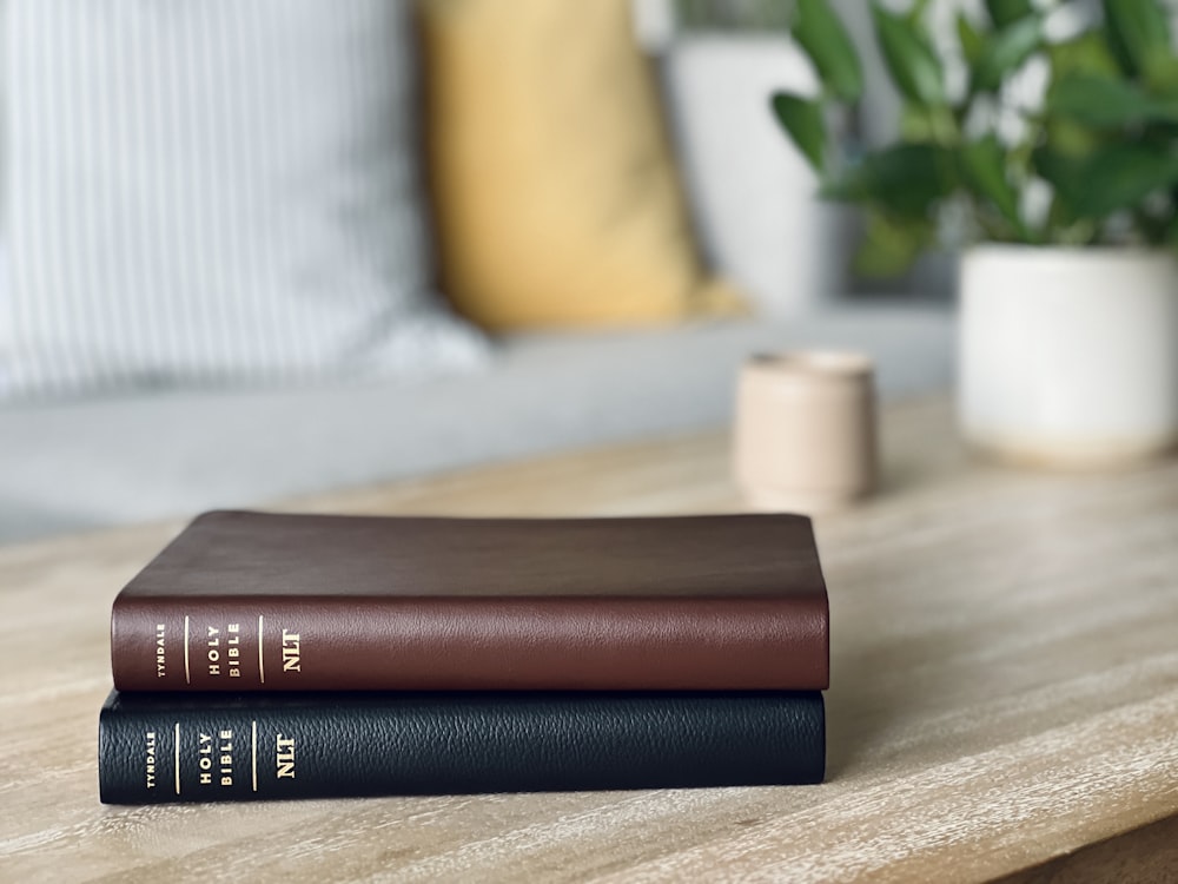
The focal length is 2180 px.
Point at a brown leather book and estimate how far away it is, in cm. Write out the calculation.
Location: (476, 606)
Opposite edges: (111, 618), (824, 600)
Apparent span = sqrt((824 - 111)^2 + (618 - 600)^2) = 713 px
True span ≈ 22.4 cm
Depth = focal length * true span / apparent span = 2180 * 22.4 / 713 = 68.5 cm
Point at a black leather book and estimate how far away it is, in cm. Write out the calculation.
Location: (451, 745)
Opposite edges: (104, 751), (822, 733)
Apparent span = sqrt((822 - 104)^2 + (751 - 733)^2) = 718 px
True span ≈ 22.6 cm
Depth = focal length * true span / apparent span = 2180 * 22.6 / 718 = 68.6 cm
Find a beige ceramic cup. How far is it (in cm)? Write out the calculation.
Location: (806, 430)
Opposite edges: (794, 512), (818, 351)
Apparent span = sqrt((818 - 794)^2 + (512 - 351)^2) = 163 px
True span ≈ 7.4 cm
Depth = focal length * true span / apparent span = 2180 * 7.4 / 163 = 99.0 cm
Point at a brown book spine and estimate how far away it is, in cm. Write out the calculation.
Location: (464, 642)
Opposite edges: (111, 642), (824, 642)
Apparent span = 824 - 111 = 713 px
True span ≈ 22.3 cm
Depth = focal length * true span / apparent span = 2180 * 22.3 / 713 = 68.2 cm
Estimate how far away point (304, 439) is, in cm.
123.1
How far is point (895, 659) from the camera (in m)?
0.803
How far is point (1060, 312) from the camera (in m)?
1.057
